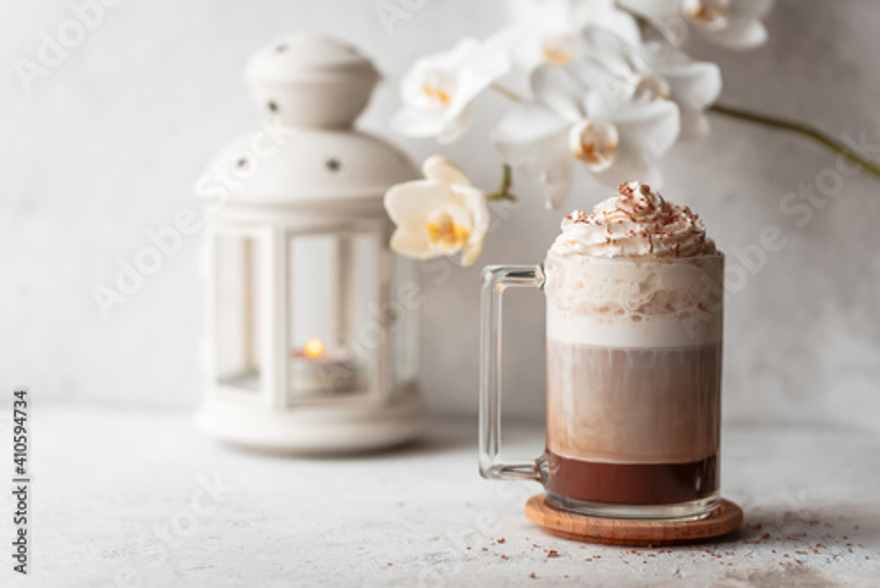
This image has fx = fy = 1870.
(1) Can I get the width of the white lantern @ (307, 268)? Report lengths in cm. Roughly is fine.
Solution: 11 cm
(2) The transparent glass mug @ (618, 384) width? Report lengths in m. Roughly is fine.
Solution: 0.11 m
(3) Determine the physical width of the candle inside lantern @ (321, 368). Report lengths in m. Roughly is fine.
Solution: 0.04 m
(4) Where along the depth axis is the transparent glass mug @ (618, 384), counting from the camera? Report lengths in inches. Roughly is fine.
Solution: 33 in
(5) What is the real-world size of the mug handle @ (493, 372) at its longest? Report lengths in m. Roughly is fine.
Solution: 0.10 m
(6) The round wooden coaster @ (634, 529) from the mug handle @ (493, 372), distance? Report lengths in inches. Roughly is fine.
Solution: 4 in
